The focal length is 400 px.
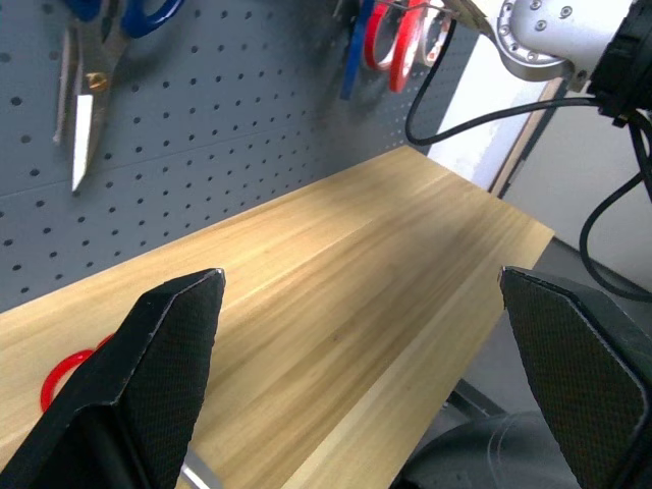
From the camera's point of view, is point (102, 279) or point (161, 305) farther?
point (102, 279)

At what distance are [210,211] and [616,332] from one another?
38.8 cm

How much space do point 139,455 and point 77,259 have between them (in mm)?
312

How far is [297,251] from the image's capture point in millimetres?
431

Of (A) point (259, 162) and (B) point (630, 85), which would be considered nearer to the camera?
(B) point (630, 85)

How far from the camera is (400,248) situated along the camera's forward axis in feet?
1.58

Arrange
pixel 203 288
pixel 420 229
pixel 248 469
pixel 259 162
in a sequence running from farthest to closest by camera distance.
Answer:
pixel 420 229, pixel 259 162, pixel 248 469, pixel 203 288

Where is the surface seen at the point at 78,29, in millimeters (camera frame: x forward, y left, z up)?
(207, 127, 118)

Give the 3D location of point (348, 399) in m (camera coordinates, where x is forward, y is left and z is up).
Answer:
(0.323, -0.022, -0.119)

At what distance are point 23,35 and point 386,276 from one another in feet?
1.17

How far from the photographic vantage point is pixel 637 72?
0.22m

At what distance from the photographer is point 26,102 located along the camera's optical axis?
0.755ft

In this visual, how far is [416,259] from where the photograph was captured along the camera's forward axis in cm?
47.5

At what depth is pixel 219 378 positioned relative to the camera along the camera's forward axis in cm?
30.6

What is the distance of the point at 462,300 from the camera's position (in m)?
0.44

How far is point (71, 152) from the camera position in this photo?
266mm

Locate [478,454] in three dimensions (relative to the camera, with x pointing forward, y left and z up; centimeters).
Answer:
(42.1, -16.7, -21.5)

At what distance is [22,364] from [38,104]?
17.3cm

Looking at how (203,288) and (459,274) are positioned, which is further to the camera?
(459,274)

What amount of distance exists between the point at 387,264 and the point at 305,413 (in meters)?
0.20

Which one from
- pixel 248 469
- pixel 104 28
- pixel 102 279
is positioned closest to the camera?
pixel 104 28

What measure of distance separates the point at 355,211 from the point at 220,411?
302 millimetres

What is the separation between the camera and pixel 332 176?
1.841 feet
